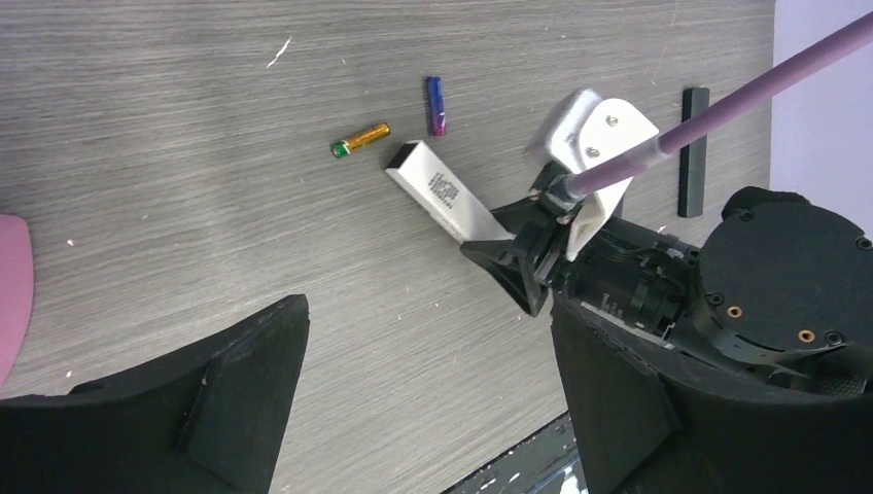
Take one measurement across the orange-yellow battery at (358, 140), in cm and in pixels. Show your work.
Actual size ≈ 4.5 cm
Endpoints: (332, 153), (389, 125)
Apparent size = sqrt((389 - 332)^2 + (153 - 125)^2) = 64 px
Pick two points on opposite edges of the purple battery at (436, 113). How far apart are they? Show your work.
Actual size ≈ 4.4 cm
Endpoints: (433, 76), (439, 136)
Apparent size = sqrt((439 - 433)^2 + (136 - 76)^2) = 60 px
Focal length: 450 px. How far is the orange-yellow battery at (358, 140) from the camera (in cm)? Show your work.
Distance from the camera = focal length * actual size / apparent size = 450 * 4.5 / 64 = 31.6 cm
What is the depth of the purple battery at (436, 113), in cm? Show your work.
Distance from the camera = focal length * actual size / apparent size = 450 * 4.4 / 60 = 33.0 cm
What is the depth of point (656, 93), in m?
0.48
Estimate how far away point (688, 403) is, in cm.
6.9
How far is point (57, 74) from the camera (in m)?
0.22
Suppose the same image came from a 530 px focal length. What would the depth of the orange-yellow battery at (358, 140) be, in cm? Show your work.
Distance from the camera = focal length * actual size / apparent size = 530 * 4.5 / 64 = 37.3 cm
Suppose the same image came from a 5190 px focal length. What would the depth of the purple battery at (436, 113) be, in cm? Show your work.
Distance from the camera = focal length * actual size / apparent size = 5190 * 4.4 / 60 = 380.6 cm
